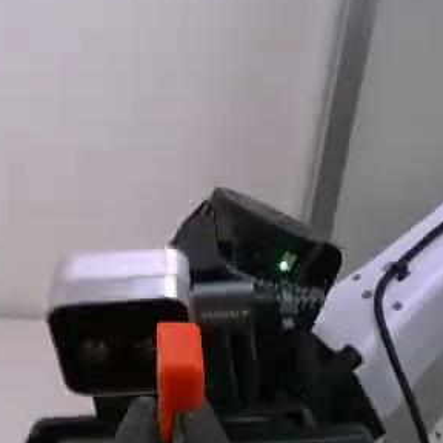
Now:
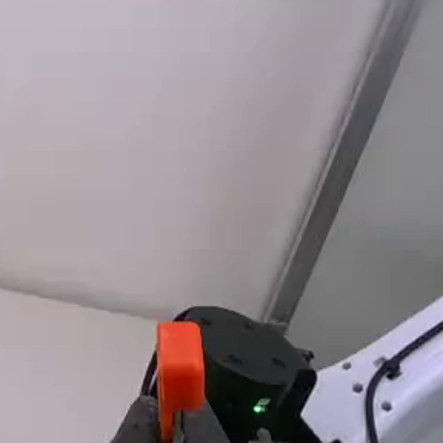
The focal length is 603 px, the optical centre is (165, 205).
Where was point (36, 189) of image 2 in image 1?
[36, 211]
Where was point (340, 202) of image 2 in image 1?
[346, 167]
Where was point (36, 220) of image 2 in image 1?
[41, 242]
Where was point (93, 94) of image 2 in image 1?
[75, 103]
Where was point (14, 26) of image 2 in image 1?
out of view
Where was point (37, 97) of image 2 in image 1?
[20, 116]
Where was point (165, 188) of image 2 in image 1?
[165, 186]
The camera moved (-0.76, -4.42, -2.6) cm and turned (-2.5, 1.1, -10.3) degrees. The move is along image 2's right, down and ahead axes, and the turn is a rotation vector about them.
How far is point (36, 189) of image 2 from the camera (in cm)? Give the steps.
In image 1: (36, 211)
Lens distortion: small
Corrected for the turn = (36, 211) rotated by (2.5, -1.1, 10.3) degrees = (27, 160)
Parallax in y = 160 − 189 = -29 px
Pixels from centre = 160 − 205 = -45 px
Depth = (focal length × move down − pixels from centre × move ahead) / parallax = (603 × (-4.42) − (-45) × (-2.6)) / (-29) = (-2665.26 − 117) / (-29) = -2782.26 / (-29) = 95.9 cm
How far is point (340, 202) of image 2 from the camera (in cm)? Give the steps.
In image 1: (346, 167)
Lens distortion: small
Corrected for the turn = (346, 167) rotated by (2.5, -1.1, 10.3) degrees = (340, 173)
Parallax in y = 173 − 202 = -29 px
Pixels from centre = 173 − 205 = -32 px
Depth = (focal length × move down − pixels from centre × move ahead) / parallax = (603 × (-4.42) − (-32) × (-2.6)) / (-29) = (-2665.26 − 83.2) / (-29) = -2748.46 / (-29) = 94.8 cm
